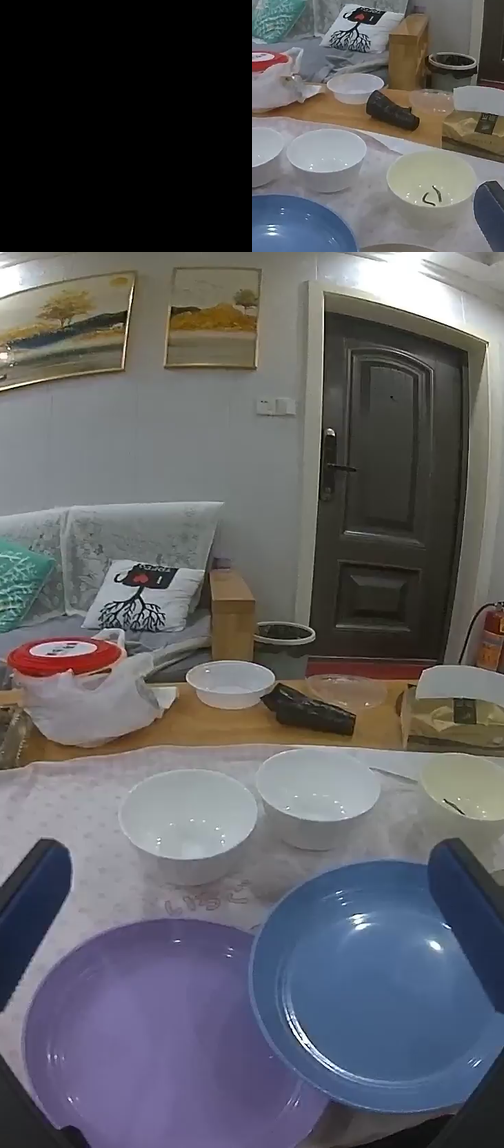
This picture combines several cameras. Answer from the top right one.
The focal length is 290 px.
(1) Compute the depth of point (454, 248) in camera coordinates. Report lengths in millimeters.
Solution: Approximately 345 millimeters.
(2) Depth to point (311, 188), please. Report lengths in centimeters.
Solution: Approximately 42.4 centimeters.
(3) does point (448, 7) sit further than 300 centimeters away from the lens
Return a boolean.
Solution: False
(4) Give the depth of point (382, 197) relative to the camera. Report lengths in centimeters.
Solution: Approximately 43.1 centimeters.
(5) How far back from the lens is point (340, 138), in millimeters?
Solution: Approximately 482 millimeters.
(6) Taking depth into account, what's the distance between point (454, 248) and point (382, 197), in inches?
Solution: Approximately 5.4 inches.
